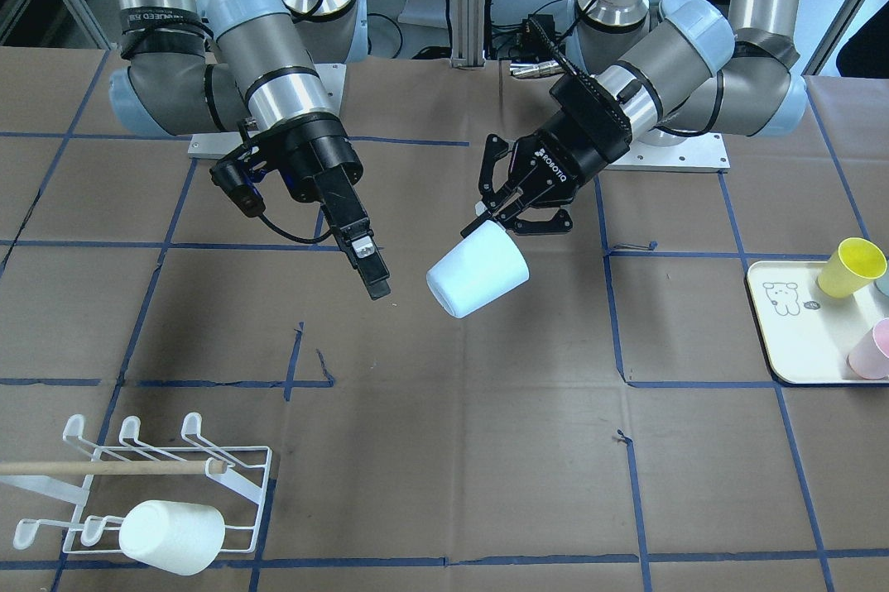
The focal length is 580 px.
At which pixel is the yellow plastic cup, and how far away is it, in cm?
(858, 263), 93.8 cm
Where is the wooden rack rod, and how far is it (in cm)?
(204, 465), 60.9 cm
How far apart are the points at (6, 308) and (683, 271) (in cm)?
106.9
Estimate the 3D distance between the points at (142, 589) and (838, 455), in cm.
93.6
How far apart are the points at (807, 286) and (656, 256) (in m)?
0.254
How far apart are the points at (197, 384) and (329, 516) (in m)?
0.280
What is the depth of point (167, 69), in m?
0.620
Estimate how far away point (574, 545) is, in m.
0.750
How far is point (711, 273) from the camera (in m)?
0.980
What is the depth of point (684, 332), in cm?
91.5
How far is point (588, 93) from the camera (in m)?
0.506
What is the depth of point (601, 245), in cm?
99.0
